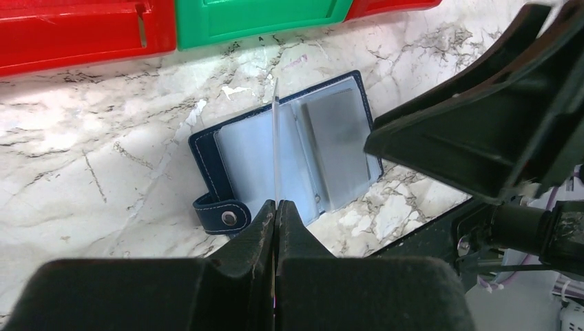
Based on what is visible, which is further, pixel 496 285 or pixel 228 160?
pixel 496 285

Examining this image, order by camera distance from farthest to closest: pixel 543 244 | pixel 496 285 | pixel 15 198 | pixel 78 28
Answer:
pixel 496 285
pixel 543 244
pixel 15 198
pixel 78 28

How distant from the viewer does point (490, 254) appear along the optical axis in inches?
16.72

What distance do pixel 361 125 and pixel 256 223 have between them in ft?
0.589

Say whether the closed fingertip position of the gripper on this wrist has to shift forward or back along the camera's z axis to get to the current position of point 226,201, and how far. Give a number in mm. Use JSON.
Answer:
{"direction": "forward", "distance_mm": 37}

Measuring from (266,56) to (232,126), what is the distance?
0.202 feet

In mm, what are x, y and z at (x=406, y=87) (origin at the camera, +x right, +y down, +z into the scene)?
(115, -84, 305)

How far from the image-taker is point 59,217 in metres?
0.161

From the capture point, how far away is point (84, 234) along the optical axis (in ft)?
0.552

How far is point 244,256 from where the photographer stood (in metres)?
0.079

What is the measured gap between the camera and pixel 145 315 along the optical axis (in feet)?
0.098

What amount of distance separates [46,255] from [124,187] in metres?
0.052

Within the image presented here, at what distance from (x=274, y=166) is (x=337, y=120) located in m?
0.070

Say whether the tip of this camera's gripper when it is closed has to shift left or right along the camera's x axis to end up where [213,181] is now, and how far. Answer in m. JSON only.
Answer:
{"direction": "left", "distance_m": 0.046}

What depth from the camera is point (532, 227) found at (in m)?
0.370

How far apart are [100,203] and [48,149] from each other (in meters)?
0.038

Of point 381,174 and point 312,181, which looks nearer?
point 312,181

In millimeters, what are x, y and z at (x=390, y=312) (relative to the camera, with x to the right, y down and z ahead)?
(10, 15, 30)

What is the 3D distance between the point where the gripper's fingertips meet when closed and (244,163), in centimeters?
6.4

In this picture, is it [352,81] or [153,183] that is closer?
[153,183]

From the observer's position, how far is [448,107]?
15.9cm

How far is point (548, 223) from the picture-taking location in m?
0.359

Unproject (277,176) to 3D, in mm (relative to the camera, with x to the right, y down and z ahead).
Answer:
(-13, 6, 219)

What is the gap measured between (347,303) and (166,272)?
20 mm

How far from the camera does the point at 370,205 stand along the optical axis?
29.4 centimetres

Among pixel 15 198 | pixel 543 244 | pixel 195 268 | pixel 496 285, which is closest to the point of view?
pixel 195 268

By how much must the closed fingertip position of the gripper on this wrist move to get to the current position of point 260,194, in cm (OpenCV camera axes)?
(-1.7, -0.1, 6.2)
